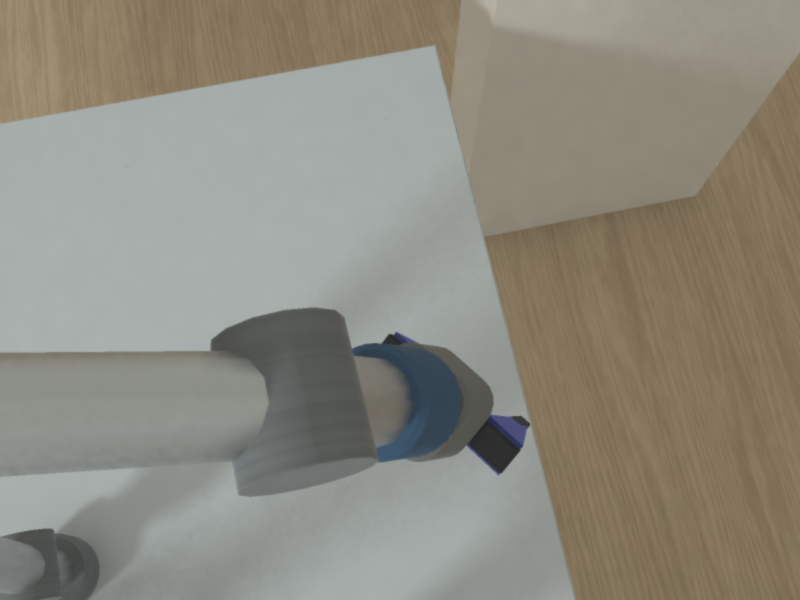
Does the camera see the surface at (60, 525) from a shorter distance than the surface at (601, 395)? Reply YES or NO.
YES.

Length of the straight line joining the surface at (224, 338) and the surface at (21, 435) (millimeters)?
79 mm.

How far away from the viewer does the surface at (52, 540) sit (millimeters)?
794 mm.

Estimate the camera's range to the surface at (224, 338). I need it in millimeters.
340 mm.

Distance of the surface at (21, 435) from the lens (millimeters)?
289 mm.

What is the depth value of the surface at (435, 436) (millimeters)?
428 mm.

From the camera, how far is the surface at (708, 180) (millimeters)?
1840 mm.

